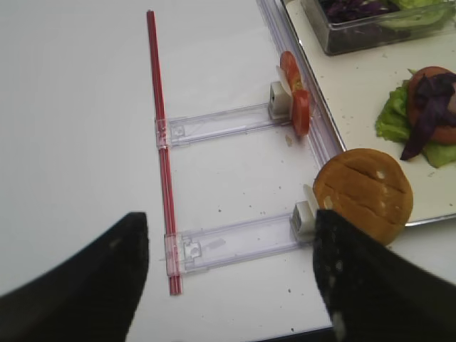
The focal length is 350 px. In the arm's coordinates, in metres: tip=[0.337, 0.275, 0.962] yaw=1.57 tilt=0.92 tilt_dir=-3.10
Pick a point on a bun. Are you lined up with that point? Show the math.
Bun: pixel (363, 184)
Spot straight below the gripper: (240, 312)
Gap right in the image ≈ 0.106 m
Gap up in the image ≈ 0.089 m
Image right, in the arm's axes = (cos(yaw), sin(yaw)) = (cos(1.57), sin(1.57)) = (0.001, 1.000)
Image up, in the arm's axes = (-sin(yaw), cos(yaw)) = (-1.000, 0.001)
Move = gap right * image right + gap up * image up = 0.106 * (0.001, 1.000) + 0.089 * (-1.000, 0.001) = (-0.089, 0.106) m
Goal = tip + move = (0.337, 0.275) + (-0.089, 0.106) = (0.248, 0.381) m
Distance to move = sqrt((-0.089)^2 + 0.106^2) = 0.138 m
Lined up (within 0.02 m)? 0.138 >= 0.02, so no
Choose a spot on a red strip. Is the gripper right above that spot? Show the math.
Red strip: pixel (167, 187)
Spot straight below the gripper: (240, 312)
Gap right in the image ≈ -0.073 m
Gap up in the image ≈ 0.121 m
Image right, in the arm's axes = (cos(yaw), sin(yaw)) = (cos(1.57), sin(1.57)) = (0.001, 1.000)
Image up, in the arm's axes = (-sin(yaw), cos(yaw)) = (-1.000, 0.001)
Move = gap right * image right + gap up * image up = -0.073 * (0.001, 1.000) + 0.121 * (-1.000, 0.001) = (-0.121, -0.073) m
Goal = tip + move = (0.337, 0.275) + (-0.121, -0.073) = (0.216, 0.202) m
Distance to move = sqrt((-0.121)^2 + (-0.073)^2) = 0.141 m
Lined up (within 0.02 m)? 0.141 >= 0.02, so no
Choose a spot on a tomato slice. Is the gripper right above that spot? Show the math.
Tomato slice: pixel (300, 106)
Spot straight below the gripper: (240, 312)
Gap right in the image ≈ 0.064 m
Gap up in the image ≈ 0.176 m
Image right, in the arm's axes = (cos(yaw), sin(yaw)) = (cos(1.57), sin(1.57)) = (0.001, 1.000)
Image up, in the arm's axes = (-sin(yaw), cos(yaw)) = (-1.000, 0.001)
Move = gap right * image right + gap up * image up = 0.064 * (0.001, 1.000) + 0.176 * (-1.000, 0.001) = (-0.176, 0.064) m
Goal = tip + move = (0.337, 0.275) + (-0.176, 0.064) = (0.161, 0.339) m
Distance to move = sqrt((-0.176)^2 + 0.064^2) = 0.187 m
Lined up (within 0.02 m)? 0.187 >= 0.02, so no
